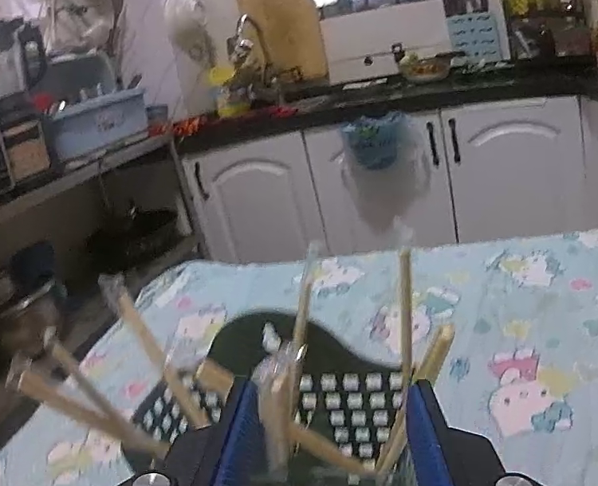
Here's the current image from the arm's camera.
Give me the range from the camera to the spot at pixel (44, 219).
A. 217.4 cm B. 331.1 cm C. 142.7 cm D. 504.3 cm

C. 142.7 cm

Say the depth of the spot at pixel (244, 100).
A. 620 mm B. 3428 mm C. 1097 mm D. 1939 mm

D. 1939 mm

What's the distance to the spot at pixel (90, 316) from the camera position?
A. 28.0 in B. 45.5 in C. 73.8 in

B. 45.5 in

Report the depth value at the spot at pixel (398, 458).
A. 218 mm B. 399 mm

A. 218 mm

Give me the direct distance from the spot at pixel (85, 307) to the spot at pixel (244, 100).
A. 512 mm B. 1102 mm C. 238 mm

B. 1102 mm

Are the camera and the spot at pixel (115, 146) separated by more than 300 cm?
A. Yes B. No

B. No

